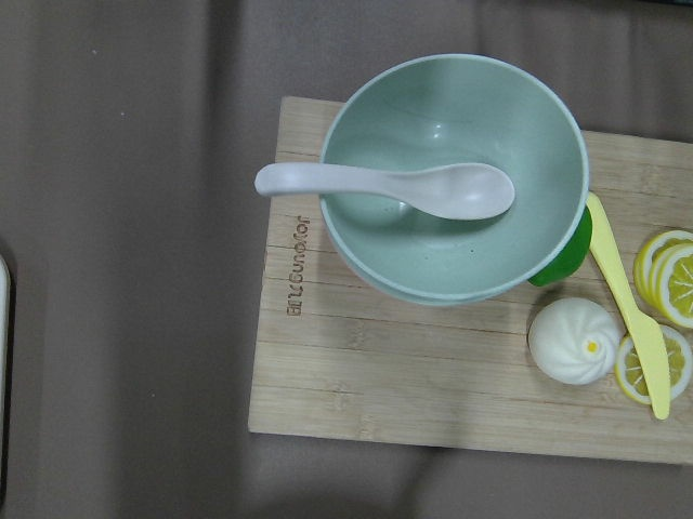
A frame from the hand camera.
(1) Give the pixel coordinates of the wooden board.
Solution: (433, 369)
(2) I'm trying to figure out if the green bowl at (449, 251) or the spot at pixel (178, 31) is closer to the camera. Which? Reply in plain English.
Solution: The green bowl at (449, 251) is the nearer one.
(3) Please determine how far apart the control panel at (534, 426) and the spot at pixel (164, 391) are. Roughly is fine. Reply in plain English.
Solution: I can't find the control panel in this picture.
